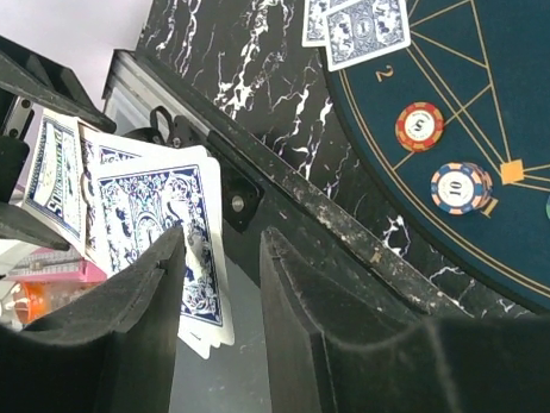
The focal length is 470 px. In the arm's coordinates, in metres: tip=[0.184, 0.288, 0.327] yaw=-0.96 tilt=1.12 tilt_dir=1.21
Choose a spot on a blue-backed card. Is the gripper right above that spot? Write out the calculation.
Blue-backed card: at (54, 201)
Where the gripper would land: (220, 238)
Gap right in the picture: about -0.136 m
Gap up in the picture: about 0.003 m
Picture right, in the arm's axes = (cos(yaw), sin(yaw)) = (cos(-0.96), sin(-0.96)) = (0.574, -0.819)
Picture up, in the arm's axes = (-sin(yaw), cos(yaw)) = (0.819, 0.574)
Move = gap right * picture right + gap up * picture up = -0.136 * (0.574, -0.819) + 0.003 * (0.819, 0.574) = (-0.076, 0.113) m
Target = tip + move = (0.184, 0.288) + (-0.076, 0.113) = (0.108, 0.401) m
Length of the move = sqrt((-0.076)^2 + 0.113^2) = 0.136 m
Lined up (within 0.02 m)? 0.136 >= 0.02, so no
